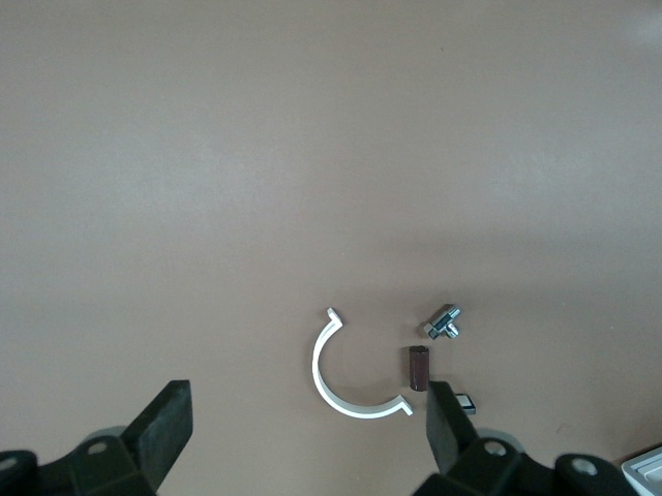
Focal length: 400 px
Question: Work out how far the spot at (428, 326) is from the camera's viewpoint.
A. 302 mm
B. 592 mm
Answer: B

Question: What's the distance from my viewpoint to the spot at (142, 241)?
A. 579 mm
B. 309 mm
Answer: A

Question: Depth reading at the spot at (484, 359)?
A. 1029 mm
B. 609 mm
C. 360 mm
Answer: B

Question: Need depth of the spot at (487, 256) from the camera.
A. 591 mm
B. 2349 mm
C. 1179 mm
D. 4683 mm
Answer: A

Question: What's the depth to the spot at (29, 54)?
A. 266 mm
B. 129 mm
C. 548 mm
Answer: C

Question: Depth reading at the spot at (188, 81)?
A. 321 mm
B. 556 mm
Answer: B

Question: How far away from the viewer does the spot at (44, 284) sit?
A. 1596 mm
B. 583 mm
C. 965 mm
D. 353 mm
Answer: B

